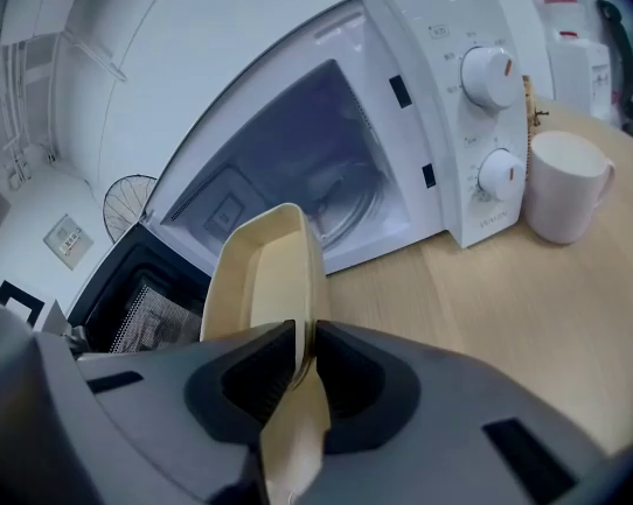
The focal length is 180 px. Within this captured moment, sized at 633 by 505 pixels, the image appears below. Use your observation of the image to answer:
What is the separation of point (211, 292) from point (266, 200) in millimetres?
348

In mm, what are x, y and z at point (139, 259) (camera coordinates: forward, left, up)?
(172, 234, -14)

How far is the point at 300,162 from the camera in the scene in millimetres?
389

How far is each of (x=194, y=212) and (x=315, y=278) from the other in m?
0.267

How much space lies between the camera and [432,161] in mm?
133

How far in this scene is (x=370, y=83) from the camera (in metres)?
0.096

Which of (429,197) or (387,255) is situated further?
(387,255)

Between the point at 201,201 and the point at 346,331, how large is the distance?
13.34 inches

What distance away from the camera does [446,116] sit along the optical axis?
3.74 inches

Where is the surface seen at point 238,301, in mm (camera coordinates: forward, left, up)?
(177, 82, -54)

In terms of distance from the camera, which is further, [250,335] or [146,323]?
[146,323]

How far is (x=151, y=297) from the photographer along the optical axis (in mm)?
187

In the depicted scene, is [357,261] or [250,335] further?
[357,261]

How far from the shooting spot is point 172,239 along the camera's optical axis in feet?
0.697

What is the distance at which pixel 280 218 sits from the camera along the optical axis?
0.584 ft

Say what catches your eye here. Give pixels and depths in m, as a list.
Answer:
- container (259, 259): 0.199 m

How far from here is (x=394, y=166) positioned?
0.473ft

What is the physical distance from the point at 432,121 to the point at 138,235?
0.351 meters
